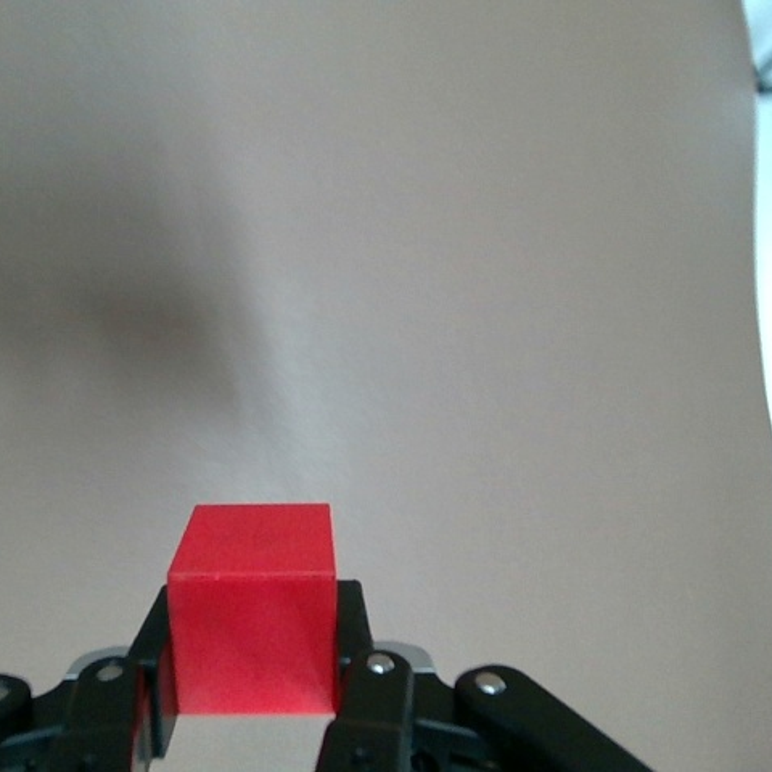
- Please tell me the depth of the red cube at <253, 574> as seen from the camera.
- Looks like 12.5 centimetres.
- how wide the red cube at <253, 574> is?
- About 3.4 centimetres, judging by the image.
